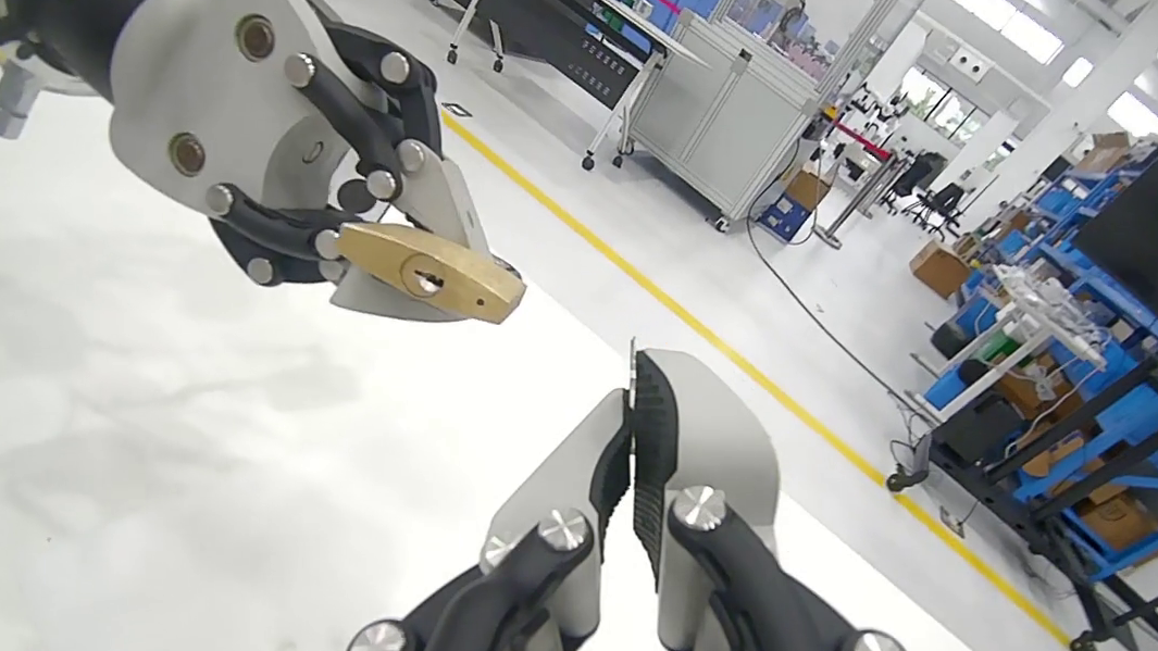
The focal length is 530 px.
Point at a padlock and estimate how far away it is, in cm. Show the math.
Position in the image: (436, 273)
Edge pixels: (337, 232), (518, 303)
Size in pixels = sqrt((518 - 337)^2 + (303 - 232)^2) = 194 px
True size ≈ 5.4 cm
Depth = focal length * true size / size in pixels = 530 * 5.4 / 194 = 14.8 cm
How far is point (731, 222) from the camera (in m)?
3.072
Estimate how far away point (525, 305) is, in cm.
49.5
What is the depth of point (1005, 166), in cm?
485.3
